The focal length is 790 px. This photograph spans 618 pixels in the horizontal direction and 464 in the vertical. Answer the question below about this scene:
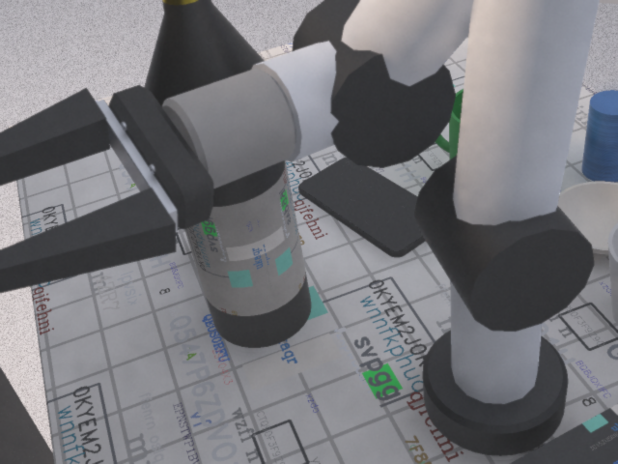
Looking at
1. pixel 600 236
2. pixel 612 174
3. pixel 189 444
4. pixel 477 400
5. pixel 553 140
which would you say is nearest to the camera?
pixel 553 140

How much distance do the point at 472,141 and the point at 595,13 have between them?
0.292 feet

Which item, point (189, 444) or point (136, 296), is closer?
point (189, 444)

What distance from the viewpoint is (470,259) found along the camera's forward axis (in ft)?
1.469

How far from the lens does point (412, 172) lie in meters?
0.816

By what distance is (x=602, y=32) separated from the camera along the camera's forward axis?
2715mm

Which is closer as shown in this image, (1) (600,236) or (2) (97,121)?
(2) (97,121)

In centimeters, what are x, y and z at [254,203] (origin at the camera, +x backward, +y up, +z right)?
(-56.7, 2.1, -3.9)

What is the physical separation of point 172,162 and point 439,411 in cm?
27.4

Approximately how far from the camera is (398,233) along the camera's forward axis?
736 mm

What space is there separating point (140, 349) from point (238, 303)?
11.2cm

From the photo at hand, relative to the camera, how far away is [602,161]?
74.9cm

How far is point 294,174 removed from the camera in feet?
2.754

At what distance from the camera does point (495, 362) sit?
52.2 centimetres

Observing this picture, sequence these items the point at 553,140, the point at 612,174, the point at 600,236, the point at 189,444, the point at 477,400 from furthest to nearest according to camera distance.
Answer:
the point at 612,174, the point at 600,236, the point at 189,444, the point at 477,400, the point at 553,140

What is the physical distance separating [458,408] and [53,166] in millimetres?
315

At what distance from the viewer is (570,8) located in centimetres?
36.2

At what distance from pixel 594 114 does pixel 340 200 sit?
0.251 meters

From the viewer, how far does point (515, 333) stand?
1.648ft

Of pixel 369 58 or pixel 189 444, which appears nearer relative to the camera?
pixel 369 58

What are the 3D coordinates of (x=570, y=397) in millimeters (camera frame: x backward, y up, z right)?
(-587, -123, 195)

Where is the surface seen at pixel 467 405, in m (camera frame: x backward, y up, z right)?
(-0.552, -0.122, 0.111)
